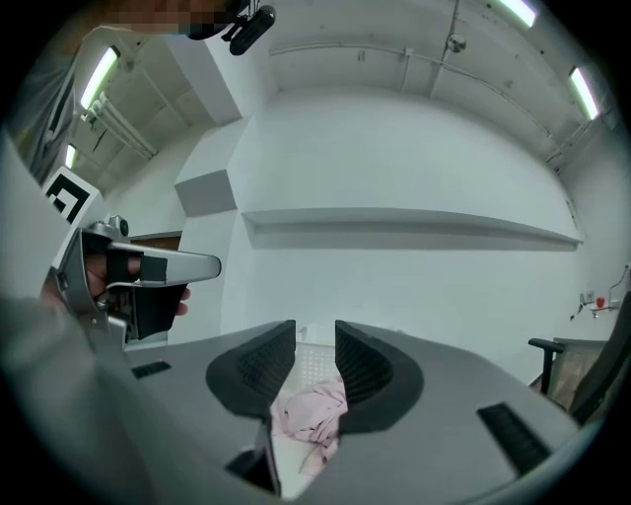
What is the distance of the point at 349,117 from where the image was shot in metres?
0.832

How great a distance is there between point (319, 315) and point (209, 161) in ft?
3.147

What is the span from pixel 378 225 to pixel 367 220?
69 mm

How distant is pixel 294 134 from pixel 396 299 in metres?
1.139

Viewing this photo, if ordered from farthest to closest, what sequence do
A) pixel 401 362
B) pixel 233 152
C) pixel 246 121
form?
pixel 246 121
pixel 233 152
pixel 401 362

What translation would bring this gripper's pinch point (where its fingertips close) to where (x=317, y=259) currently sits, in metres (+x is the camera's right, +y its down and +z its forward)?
(0.021, -0.008, 0.638)

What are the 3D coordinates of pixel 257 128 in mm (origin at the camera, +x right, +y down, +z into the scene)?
(-374, -796, 772)

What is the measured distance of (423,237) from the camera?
0.706 meters

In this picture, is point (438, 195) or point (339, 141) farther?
point (339, 141)

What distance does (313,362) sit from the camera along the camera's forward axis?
34.2 cm

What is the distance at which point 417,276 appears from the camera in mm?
659

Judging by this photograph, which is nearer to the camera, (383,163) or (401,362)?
(401,362)

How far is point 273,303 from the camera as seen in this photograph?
71.2cm

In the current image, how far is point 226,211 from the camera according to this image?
2.221 feet

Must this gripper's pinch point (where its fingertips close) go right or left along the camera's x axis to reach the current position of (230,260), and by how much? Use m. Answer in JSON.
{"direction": "left", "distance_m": 0.379}

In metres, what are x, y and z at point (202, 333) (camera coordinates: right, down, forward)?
(-0.505, 0.372, 0.522)

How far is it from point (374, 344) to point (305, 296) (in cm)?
66.6

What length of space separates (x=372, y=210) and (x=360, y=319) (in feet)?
1.662

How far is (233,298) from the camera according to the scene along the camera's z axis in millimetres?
626

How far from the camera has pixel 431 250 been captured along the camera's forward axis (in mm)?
682

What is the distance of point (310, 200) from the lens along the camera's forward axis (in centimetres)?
66.3

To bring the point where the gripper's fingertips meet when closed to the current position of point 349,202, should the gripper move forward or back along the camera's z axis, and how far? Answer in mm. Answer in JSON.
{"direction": "forward", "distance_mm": 532}

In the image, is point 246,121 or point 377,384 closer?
point 377,384

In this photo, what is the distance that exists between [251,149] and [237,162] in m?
0.195

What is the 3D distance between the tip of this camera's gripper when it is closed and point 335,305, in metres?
0.614

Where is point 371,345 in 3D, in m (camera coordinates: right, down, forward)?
(0.029, 0.048, 0.066)

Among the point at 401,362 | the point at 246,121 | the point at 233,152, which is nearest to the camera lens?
the point at 401,362
